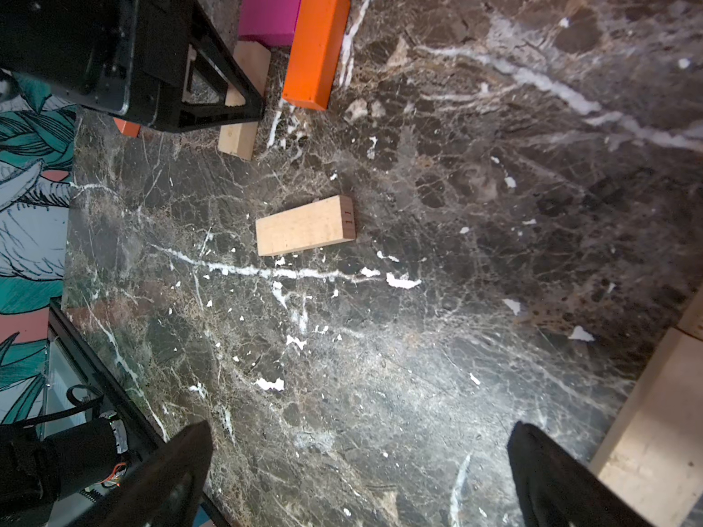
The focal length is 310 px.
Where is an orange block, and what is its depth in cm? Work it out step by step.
Position in the image: (323, 13)
Endpoints: (293, 42), (340, 51)
Size in pixels = √((340 - 293)² + (51 - 42)²) = 48 px
Actual size ≈ 3.1 cm
Distance = focal length · actual size / size in pixels = 310 · 3.1 / 48 = 20.0 cm
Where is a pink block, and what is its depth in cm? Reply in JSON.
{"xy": [272, 4], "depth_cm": 20.6}
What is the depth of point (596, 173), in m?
0.13
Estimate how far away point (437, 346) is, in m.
0.17
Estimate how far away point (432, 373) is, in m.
0.17
